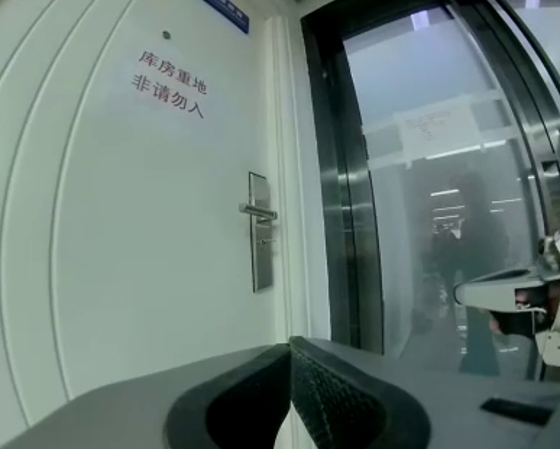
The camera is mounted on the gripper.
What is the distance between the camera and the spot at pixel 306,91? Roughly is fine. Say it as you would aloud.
nine hundred eighty-two millimetres
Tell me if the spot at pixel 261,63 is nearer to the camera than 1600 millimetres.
yes
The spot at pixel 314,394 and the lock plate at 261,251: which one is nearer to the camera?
the spot at pixel 314,394
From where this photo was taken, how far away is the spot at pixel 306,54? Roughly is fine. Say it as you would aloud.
one thousand ninety-five millimetres
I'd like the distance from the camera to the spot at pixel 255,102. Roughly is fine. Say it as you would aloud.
six hundred ninety-seven millimetres
